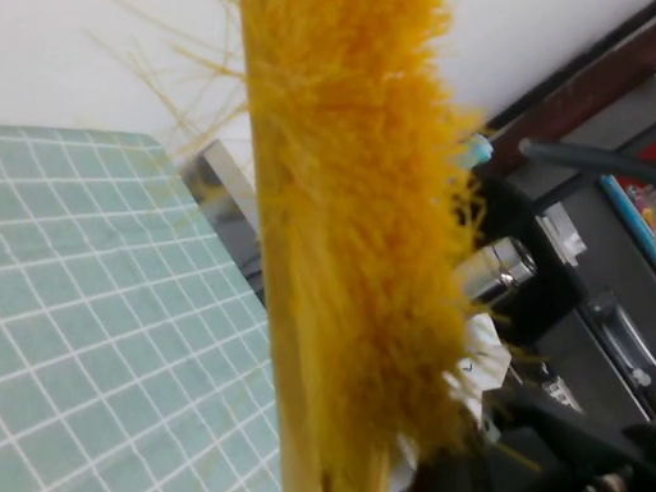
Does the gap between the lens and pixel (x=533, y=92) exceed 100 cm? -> Yes
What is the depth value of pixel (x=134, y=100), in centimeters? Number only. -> 84.0
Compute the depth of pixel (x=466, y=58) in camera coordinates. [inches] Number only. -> 64.1
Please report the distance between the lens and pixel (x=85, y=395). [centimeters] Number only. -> 58.7
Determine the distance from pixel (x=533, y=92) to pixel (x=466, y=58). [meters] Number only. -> 1.274
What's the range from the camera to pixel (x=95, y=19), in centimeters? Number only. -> 66.1
